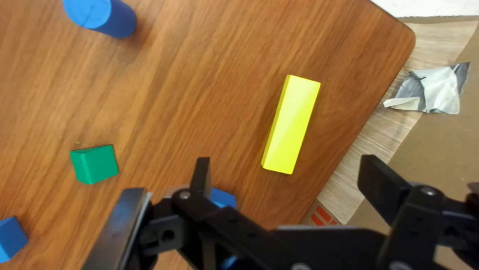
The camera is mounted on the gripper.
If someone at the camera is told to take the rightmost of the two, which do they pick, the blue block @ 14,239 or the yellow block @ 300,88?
the yellow block
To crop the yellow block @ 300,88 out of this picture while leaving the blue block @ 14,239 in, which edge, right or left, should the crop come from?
right
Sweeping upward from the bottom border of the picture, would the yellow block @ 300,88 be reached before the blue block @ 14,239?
no
